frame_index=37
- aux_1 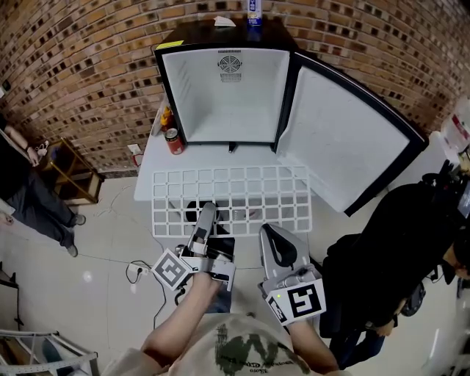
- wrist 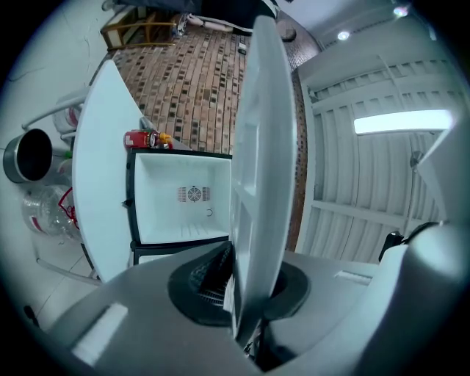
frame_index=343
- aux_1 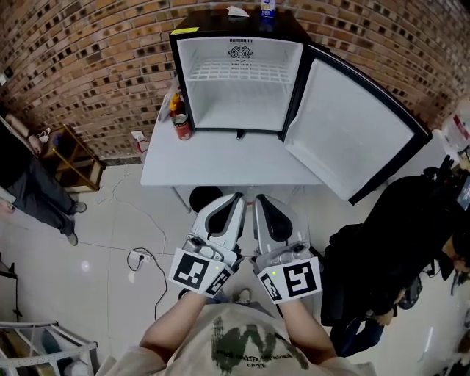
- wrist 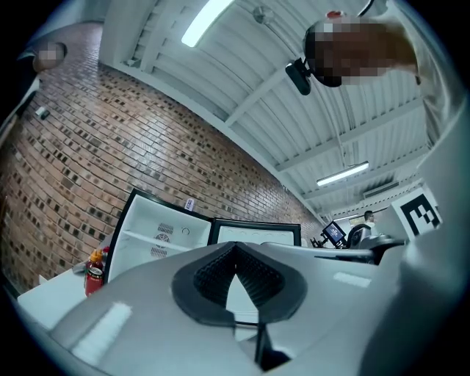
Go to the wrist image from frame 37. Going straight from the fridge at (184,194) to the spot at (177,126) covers 0.493 metres.
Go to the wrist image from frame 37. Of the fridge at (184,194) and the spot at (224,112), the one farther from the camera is the spot at (224,112).
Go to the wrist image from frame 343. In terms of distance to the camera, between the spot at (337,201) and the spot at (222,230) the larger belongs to the spot at (337,201).
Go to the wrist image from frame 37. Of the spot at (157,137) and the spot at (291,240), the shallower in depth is the spot at (157,137).
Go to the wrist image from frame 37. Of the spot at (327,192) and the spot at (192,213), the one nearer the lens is the spot at (192,213).
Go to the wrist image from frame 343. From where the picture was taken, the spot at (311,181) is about 2.750 metres away.
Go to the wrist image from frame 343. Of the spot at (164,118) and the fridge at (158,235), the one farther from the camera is the spot at (164,118).
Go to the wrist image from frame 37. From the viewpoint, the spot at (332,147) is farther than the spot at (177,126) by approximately 0.670 metres.
